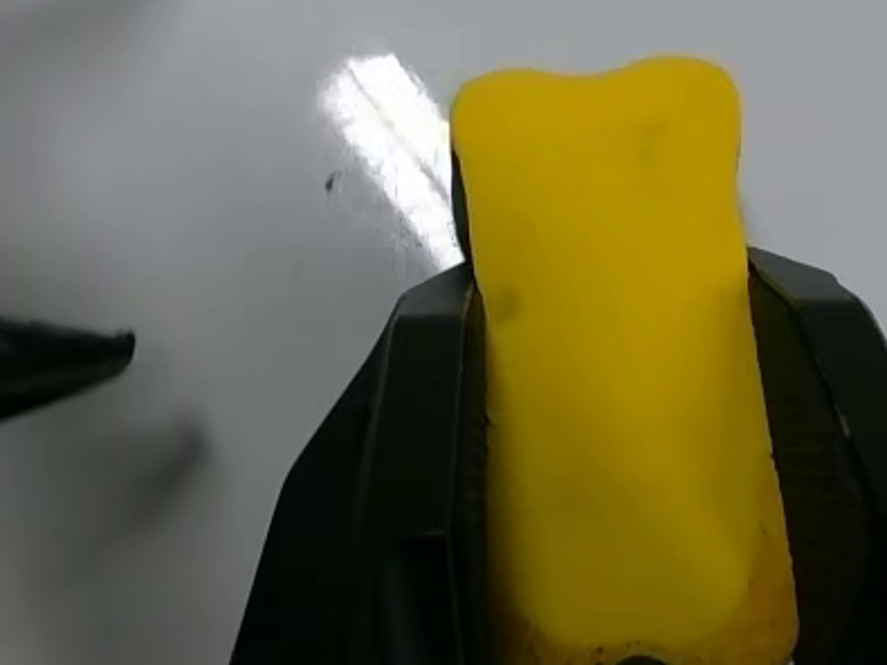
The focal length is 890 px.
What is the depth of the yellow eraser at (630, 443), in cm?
9.1
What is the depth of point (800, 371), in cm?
7.6
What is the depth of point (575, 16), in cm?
13.7
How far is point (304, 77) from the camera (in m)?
0.13
